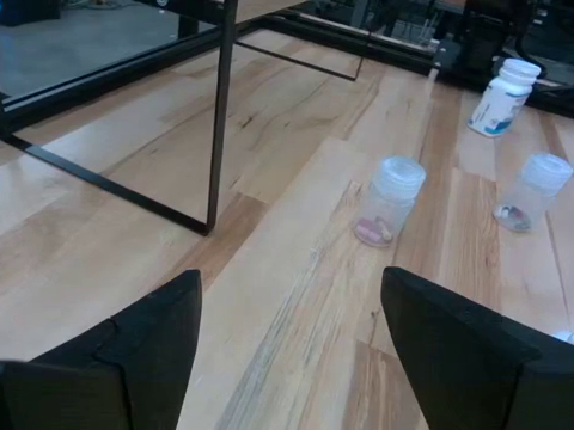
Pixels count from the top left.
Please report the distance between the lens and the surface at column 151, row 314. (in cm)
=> about 7.4 cm
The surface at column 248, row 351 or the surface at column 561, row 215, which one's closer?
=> the surface at column 248, row 351
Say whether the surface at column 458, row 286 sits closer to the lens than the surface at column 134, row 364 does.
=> no
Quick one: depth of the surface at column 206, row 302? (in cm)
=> about 22.5 cm
